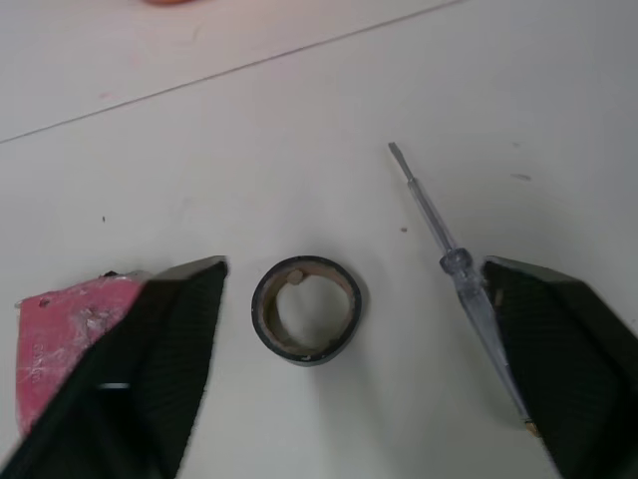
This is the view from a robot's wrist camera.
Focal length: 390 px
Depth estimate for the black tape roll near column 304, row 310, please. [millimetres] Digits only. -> 162
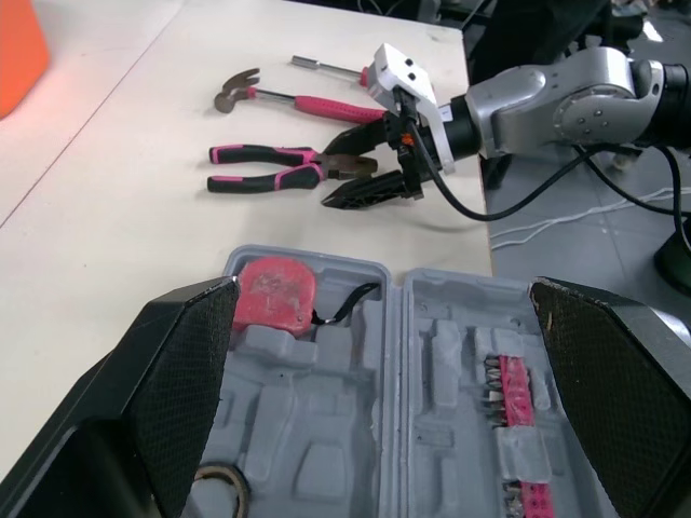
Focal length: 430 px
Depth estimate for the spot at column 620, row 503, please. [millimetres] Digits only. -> 69
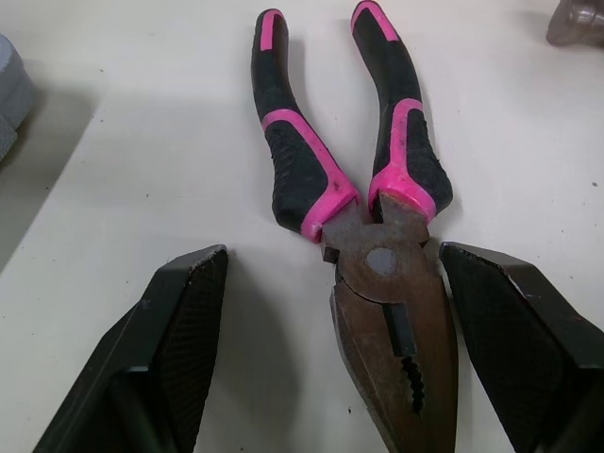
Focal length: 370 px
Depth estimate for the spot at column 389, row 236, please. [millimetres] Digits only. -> 93
